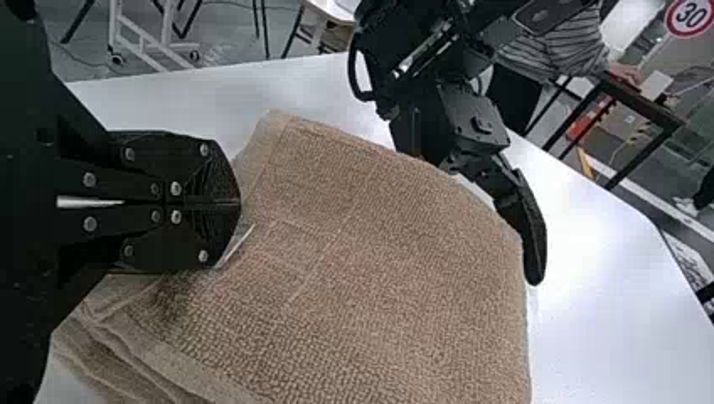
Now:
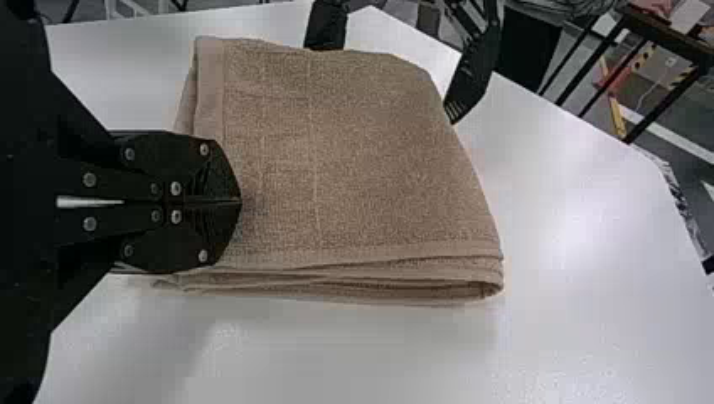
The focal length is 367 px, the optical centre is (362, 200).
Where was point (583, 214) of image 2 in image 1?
[607, 268]
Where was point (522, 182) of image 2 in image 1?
[554, 237]
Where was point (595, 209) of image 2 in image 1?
[615, 263]
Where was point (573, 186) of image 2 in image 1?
[593, 241]
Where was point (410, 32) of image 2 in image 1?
hidden
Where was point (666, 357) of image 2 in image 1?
out of view
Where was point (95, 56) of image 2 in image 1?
[196, 105]
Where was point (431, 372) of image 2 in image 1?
out of view
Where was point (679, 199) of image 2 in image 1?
hidden
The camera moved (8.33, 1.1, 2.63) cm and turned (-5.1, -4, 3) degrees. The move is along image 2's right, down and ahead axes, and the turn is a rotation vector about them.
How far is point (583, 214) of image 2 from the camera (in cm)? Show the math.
Match in image 1: (607, 268)
Lens distortion: small
Corrected for the turn = (607, 268) rotated by (5.1, 4, -3) degrees = (645, 223)
Parallax in x = 645 - 583 = 62 px
Pixels from centre = 645 - 362 = 283 px
Depth = (focal length × move right - pixels from centre × move ahead) / parallax = (367 × 8.33 - 283 × 2.63) / 62 = (3057.11 - 744.29) / 62 = 2312.82 / 62 = 37.3 cm
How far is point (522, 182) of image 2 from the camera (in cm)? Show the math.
Match in image 1: (554, 237)
Lens distortion: small
Corrected for the turn = (554, 237) rotated by (5.1, 4, -3) degrees = (588, 194)
Parallax in x = 588 - 522 = 66 px
Pixels from centre = 588 - 362 = 226 px
Depth = (focal length × move right - pixels from centre × move ahead) / parallax = (367 × 8.33 - 226 × 2.63) / 66 = (3057.11 - 594.38) / 66 = 2462.73 / 66 = 37.3 cm
